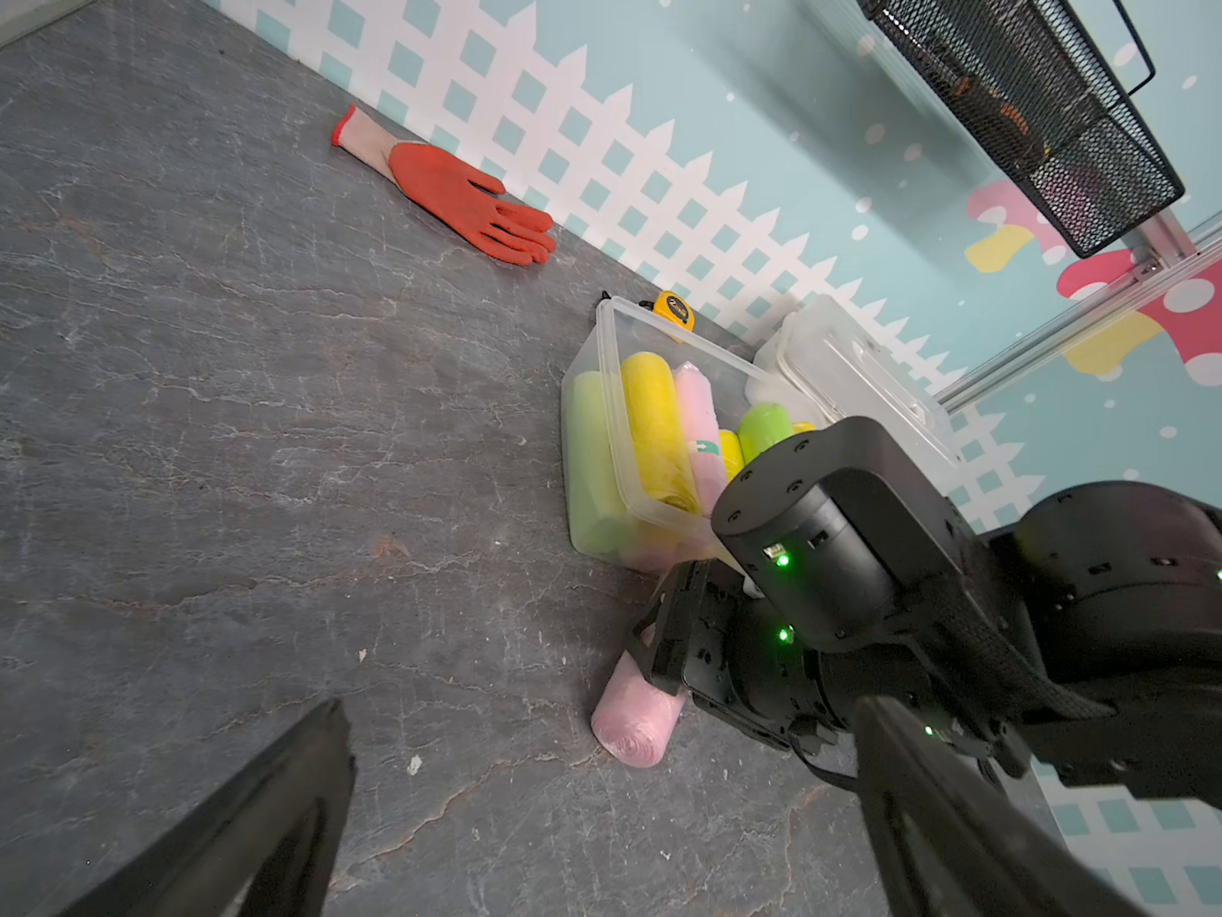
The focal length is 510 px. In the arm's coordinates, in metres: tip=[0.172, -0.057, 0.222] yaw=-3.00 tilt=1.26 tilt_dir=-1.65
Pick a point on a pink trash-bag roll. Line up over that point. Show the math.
Pink trash-bag roll: pixel (630, 711)
Where the gripper would land: (339, 848)
Offset right in the image ~ 0.134 m
Offset up in the image ~ 0.064 m
Image right, in the arm's axes = (cos(yaw), sin(yaw)) = (cos(-3.00), sin(-3.00)) = (-0.990, -0.141)
Image up, in the arm's axes = (-sin(yaw), cos(yaw)) = (0.141, -0.990)
Move = offset right * image right + offset up * image up = 0.134 * (-0.990, -0.141) + 0.064 * (0.141, -0.990) = (-0.124, -0.082) m
Goal = tip + move = (0.172, -0.057) + (-0.124, -0.082) = (0.048, -0.139) m
Length of the move = sqrt((-0.124)**2 + (-0.082)**2) = 0.149 m
Lined up to begin with (within 0.02 m)? 0.149 >= 0.02, so no
